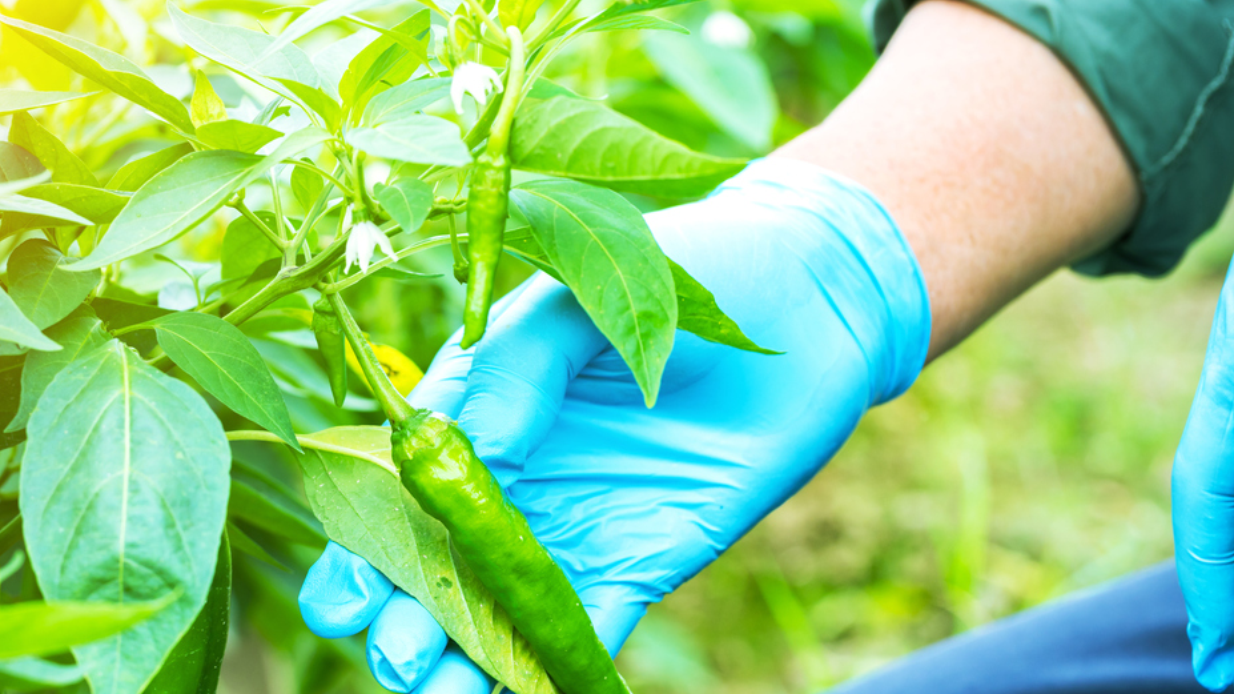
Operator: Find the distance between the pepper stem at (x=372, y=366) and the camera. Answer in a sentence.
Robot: In this image, the depth of the pepper stem at (x=372, y=366) is roughly 15.5 inches.
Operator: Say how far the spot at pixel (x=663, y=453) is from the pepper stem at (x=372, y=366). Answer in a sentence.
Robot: The straight-line distance between the spot at pixel (x=663, y=453) and the pepper stem at (x=372, y=366) is 7.1 inches.
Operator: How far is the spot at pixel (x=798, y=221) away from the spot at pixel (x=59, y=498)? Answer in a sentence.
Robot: In the real scene, the spot at pixel (x=798, y=221) and the spot at pixel (x=59, y=498) are separated by 12.5 inches, point to point.
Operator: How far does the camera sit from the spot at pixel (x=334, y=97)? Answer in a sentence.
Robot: The spot at pixel (x=334, y=97) appears at a camera distance of 14.7 inches.
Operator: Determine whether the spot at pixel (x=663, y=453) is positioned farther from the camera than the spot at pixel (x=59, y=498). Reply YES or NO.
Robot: YES
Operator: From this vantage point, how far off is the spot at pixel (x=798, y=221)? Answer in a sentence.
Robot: Judging by eye, the spot at pixel (x=798, y=221) is 21.9 inches from the camera.
